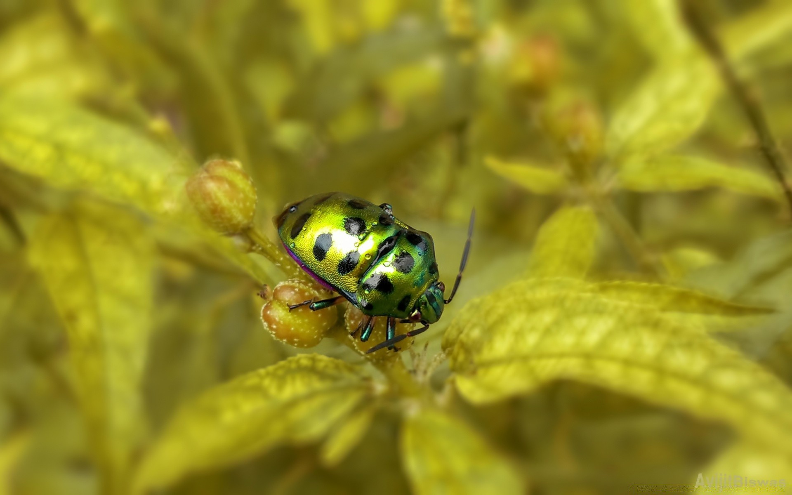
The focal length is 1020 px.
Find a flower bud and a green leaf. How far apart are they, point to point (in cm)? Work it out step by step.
Flower bud: at (577, 133), depth ≈ 8.7 cm
Green leaf: at (103, 318), depth ≈ 8.9 cm
Difference across the image ≈ 4.4 cm
Depth difference = 8.9 − 8.7 = 0.2 cm
Total distance = √(difference across the image² + depth difference²) = √(4.4² + 0.2²) = 4.4 cm
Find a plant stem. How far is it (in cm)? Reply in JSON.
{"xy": [625, 234], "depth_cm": 9.0}
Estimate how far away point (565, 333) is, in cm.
6.5
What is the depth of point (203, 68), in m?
0.106
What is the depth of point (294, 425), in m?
0.081
